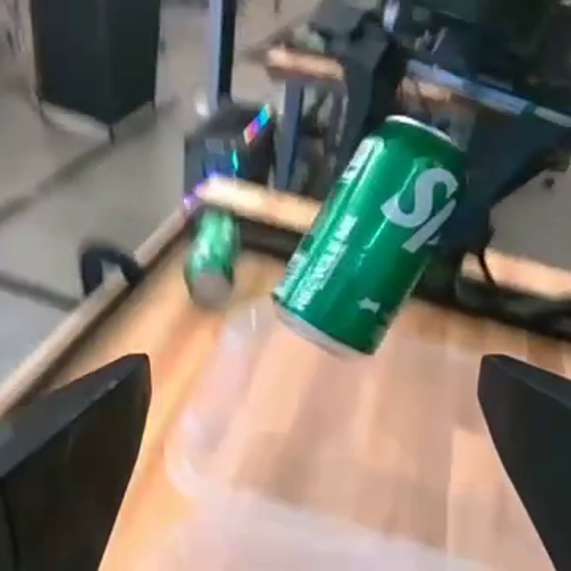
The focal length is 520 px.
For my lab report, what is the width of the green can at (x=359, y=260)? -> 5.8 centimetres
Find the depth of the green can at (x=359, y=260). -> 25.0 centimetres
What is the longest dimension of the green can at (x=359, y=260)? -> 11.7 centimetres
